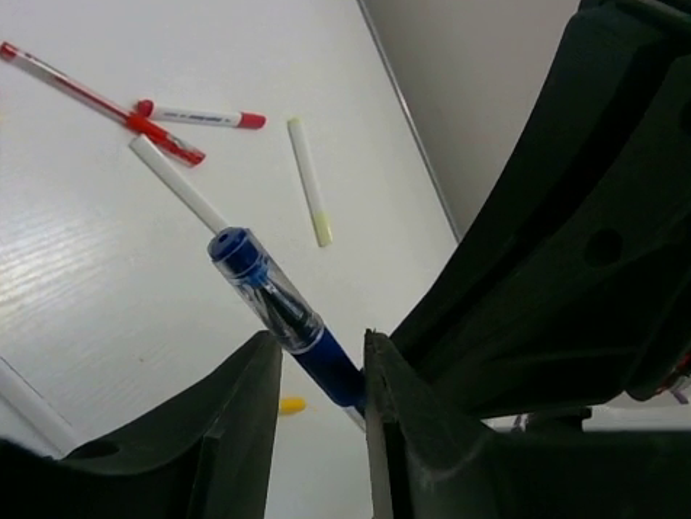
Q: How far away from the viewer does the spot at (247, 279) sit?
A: 0.109 meters
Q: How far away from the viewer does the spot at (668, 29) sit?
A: 0.128 meters
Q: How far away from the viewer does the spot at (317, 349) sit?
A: 0.127 meters
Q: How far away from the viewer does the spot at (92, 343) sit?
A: 0.340 meters
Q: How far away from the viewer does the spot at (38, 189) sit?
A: 0.337 meters
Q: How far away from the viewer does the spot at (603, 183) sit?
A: 0.133 meters
